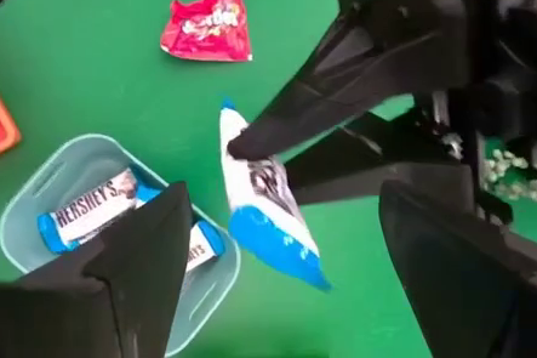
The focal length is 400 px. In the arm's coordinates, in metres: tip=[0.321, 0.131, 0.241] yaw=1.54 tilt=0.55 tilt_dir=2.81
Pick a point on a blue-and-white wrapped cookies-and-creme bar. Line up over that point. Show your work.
Blue-and-white wrapped cookies-and-creme bar: at (269, 198)
Going straight down, the gripper lands at: (284, 207)
Error right in the picture ≈ -0.004 m
Error up in the picture ≈ 0.003 m
Picture right, in the arm's axes = (cos(yaw), sin(yaw)) = (cos(1.54), sin(1.54)) = (0.031, 1.000)
Picture up, in the arm's axes = (-sin(yaw), cos(yaw)) = (-1.000, 0.031)
Move = error right × picture right + error up × picture up = -0.004 × (0.031, 1.000) + 0.003 × (-1.000, 0.031) = (-0.003, -0.004) m
Target = tip + move = (0.321, 0.131) + (-0.003, -0.004) = (0.318, 0.127) m
Length of the move = √((-0.003)² + (-0.004)²) = 0.005 m
Lined up already (within 0.02 m)? 0.005 < 0.02, so yes
